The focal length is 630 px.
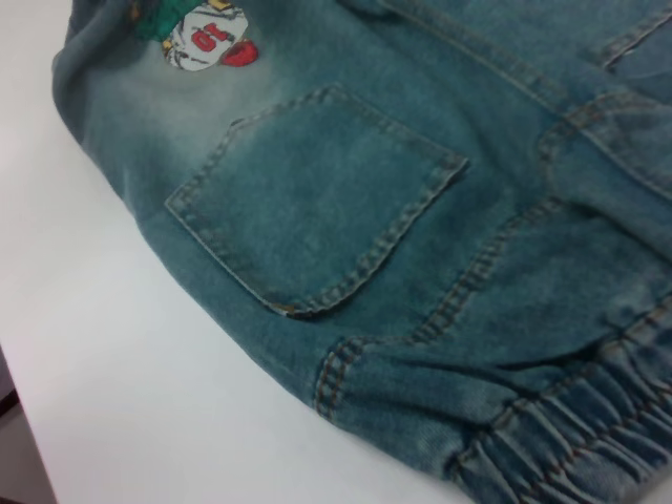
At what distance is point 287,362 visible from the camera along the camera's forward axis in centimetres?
27.0

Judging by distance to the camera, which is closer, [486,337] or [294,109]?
[486,337]

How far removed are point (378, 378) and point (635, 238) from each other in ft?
0.369

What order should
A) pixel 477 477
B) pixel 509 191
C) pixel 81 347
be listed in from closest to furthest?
pixel 477 477 < pixel 509 191 < pixel 81 347

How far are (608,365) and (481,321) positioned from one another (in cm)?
4.8

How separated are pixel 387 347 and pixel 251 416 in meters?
0.069

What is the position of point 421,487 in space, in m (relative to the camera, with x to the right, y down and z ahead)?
(0.029, 0.086, 0.234)

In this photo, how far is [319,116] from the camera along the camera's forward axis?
0.349 meters

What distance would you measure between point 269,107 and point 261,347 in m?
0.154

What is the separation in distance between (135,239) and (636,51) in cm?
27.2

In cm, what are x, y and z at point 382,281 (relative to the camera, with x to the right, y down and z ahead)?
(1.8, 1.3, 27.9)

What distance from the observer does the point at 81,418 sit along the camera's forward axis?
0.309 meters

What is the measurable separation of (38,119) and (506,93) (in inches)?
13.10

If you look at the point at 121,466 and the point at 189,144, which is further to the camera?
the point at 189,144

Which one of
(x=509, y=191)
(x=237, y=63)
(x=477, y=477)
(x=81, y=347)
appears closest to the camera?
(x=477, y=477)

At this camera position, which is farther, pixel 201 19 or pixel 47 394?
pixel 201 19

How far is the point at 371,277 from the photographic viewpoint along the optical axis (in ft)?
0.926

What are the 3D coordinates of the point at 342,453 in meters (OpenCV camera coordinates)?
(0.000, 0.079, 0.252)

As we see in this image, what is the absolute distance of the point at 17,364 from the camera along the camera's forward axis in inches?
13.53

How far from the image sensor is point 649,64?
285 mm

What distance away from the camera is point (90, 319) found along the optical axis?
0.340 m

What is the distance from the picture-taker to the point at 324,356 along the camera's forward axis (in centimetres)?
26.1

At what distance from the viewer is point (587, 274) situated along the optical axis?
246 mm
